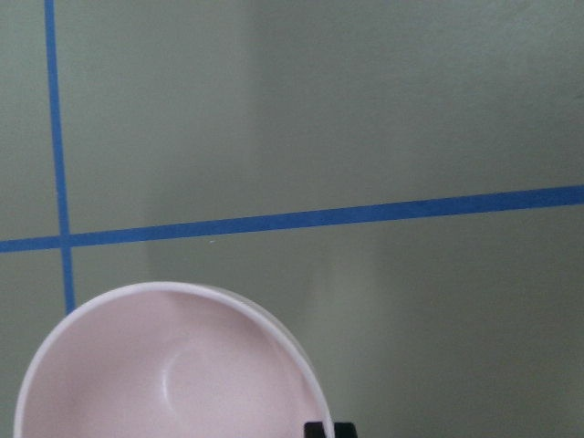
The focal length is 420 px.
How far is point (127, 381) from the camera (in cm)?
19.4
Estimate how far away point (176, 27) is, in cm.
30.3
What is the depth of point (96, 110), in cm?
32.5
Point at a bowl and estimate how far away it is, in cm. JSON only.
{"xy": [174, 374], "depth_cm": 20.3}
